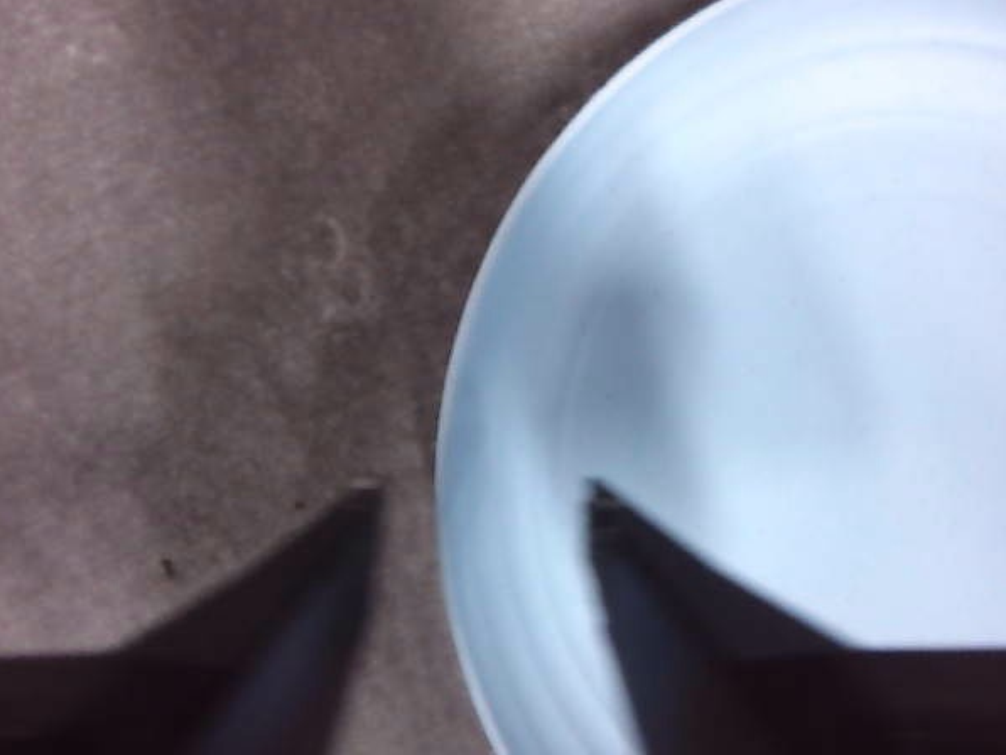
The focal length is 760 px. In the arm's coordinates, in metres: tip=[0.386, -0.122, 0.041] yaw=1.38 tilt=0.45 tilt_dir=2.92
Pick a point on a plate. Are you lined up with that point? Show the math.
Plate: at (738, 311)
Where the gripper would land: (482, 496)
Gap right in the picture ≈ 0.054 m
Gap up in the picture ≈ 0.037 m
Picture right, in the arm's axes = (cos(yaw), sin(yaw)) = (cos(1.38), sin(1.38)) = (0.190, 0.982)
Picture up, in the arm's axes = (-sin(yaw), cos(yaw)) = (-0.982, 0.190)
Move = gap right × picture right + gap up × picture up = 0.054 × (0.190, 0.982) + 0.037 × (-0.982, 0.190) = (-0.026, 0.060) m
New position = tip + move = (0.386, -0.122) + (-0.026, 0.060) = (0.360, -0.062) m
Length of the move = √((-0.026)² + 0.060²) = 0.065 m
Lined up (within 0.02 m)? 0.065 ≥ 0.02, so no
